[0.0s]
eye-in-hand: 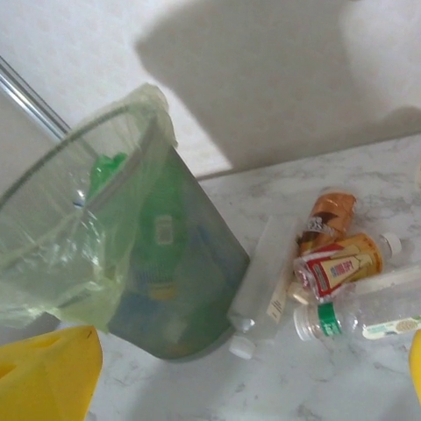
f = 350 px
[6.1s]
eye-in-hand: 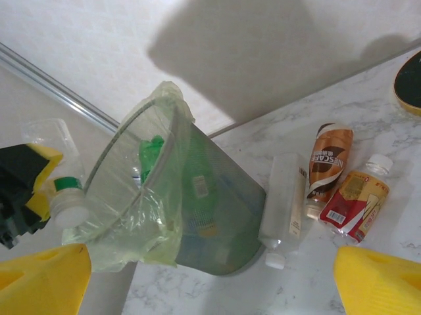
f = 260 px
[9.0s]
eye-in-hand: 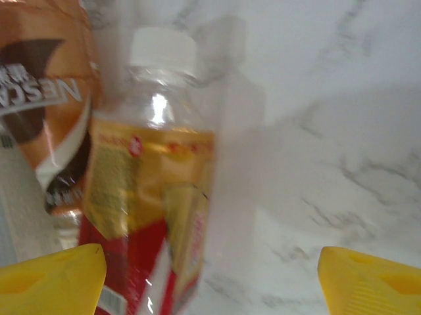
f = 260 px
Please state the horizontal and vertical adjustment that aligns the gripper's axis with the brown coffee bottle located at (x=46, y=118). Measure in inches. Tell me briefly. 3 inches left and 1 inch up in the gripper's frame.
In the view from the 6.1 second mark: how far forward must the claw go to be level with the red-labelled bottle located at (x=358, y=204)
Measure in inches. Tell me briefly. Approx. 9 inches.
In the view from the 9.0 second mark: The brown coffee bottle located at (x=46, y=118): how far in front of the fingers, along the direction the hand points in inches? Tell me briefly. About 2 inches.
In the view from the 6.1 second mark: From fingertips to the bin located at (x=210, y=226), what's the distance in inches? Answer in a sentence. I'd put it at 13 inches.
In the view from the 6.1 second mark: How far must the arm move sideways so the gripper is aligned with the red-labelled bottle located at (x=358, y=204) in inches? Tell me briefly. 8 inches right or so.
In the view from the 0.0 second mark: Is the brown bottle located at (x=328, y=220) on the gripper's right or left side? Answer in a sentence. The answer is right.
